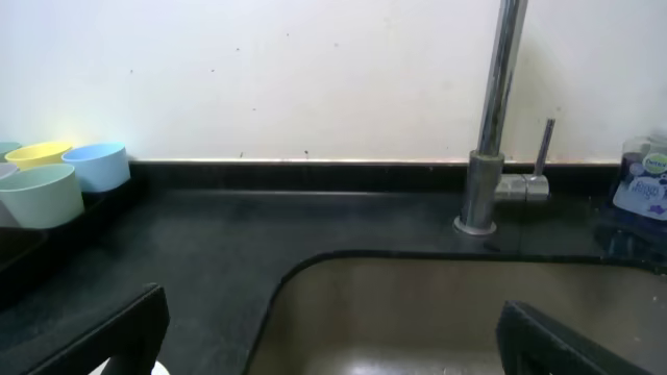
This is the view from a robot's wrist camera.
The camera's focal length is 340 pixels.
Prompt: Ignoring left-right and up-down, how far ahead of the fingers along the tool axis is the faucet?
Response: approx. 22.4 centimeters

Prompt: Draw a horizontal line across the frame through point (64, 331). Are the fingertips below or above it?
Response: above

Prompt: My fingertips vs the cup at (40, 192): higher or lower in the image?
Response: lower

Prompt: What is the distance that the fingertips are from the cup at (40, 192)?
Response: approx. 41.0 centimeters

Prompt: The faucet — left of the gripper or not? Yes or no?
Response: no

